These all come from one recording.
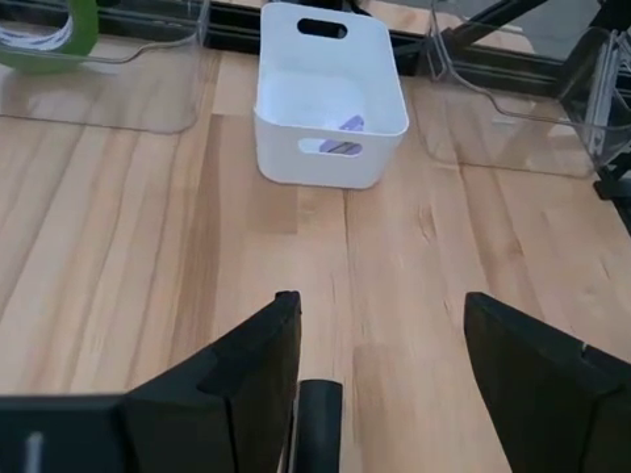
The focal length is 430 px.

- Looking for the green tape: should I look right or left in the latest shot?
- left
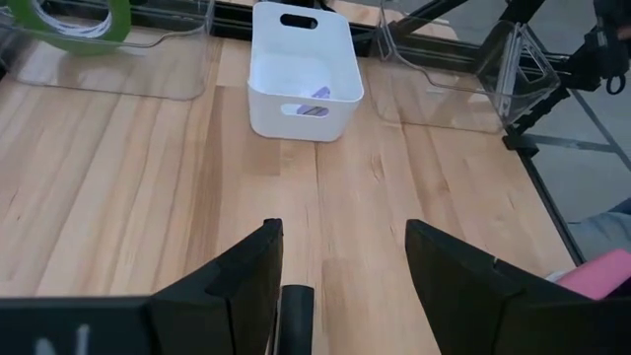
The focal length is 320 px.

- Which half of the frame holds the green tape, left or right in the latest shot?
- left
